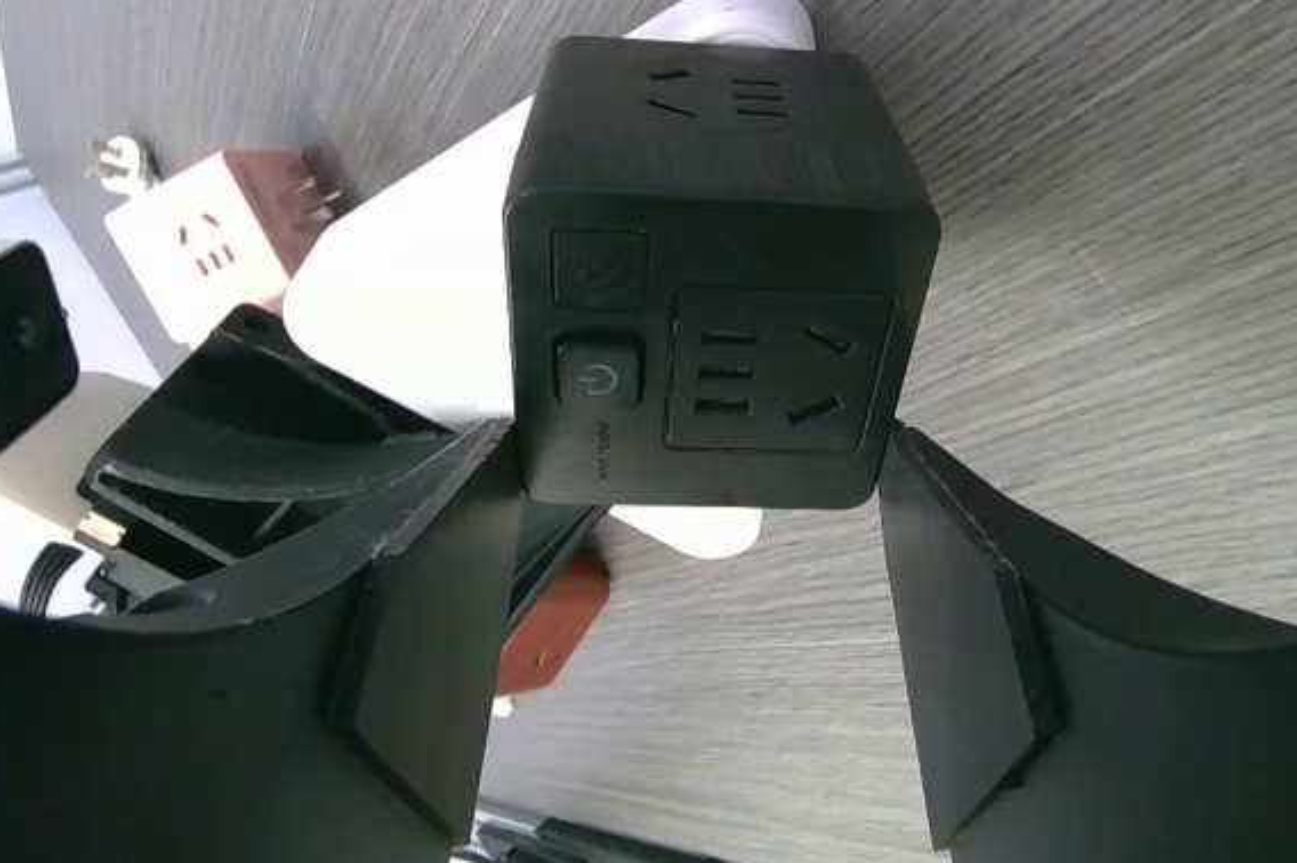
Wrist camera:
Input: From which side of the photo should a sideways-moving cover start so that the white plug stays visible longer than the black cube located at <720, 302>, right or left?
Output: Right
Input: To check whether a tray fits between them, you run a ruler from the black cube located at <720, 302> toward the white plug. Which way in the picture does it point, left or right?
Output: Left
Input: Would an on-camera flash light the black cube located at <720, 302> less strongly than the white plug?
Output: No
